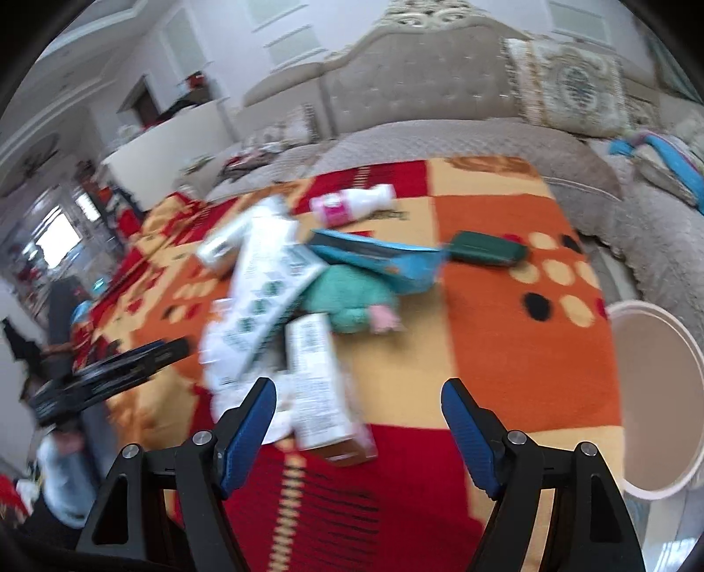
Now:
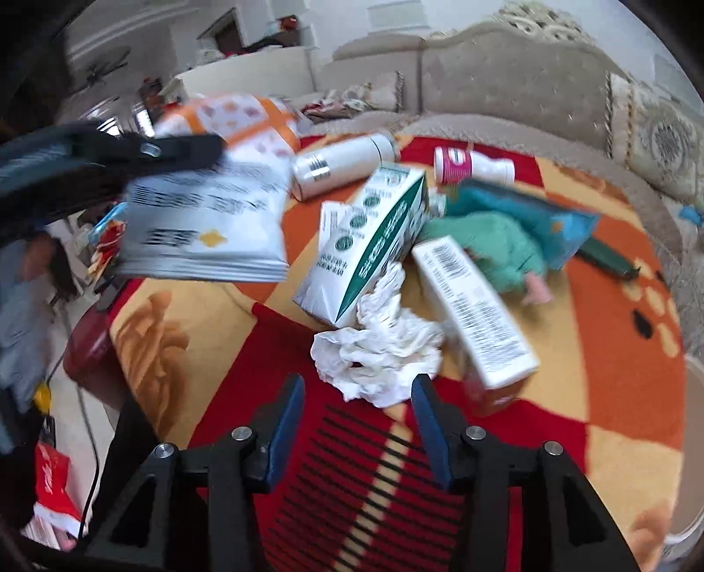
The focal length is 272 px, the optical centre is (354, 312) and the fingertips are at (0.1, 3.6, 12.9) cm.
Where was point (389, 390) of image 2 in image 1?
[273, 429]
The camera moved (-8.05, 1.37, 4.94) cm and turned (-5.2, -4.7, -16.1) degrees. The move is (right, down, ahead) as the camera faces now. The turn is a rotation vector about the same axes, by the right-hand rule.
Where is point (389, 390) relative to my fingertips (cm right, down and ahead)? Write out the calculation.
Match in image 1: (273, 429)
Lens distortion: too large to triangulate
Depth by eye: about 14.3 cm
Right of the camera = (x - centre x) * depth / focal length = (389 - 354) * 14.3 / 272 = 1.8 cm
Down from the camera = (y - centre y) * depth / focal length = (390 - 312) * 14.3 / 272 = 4.1 cm
Offset = (right, down, depth) - fingertips = (1.8, 4.1, 14.3) - (0.1, 3.6, 12.9) = (1.7, 0.5, 1.4) cm
Between the fingers? maybe
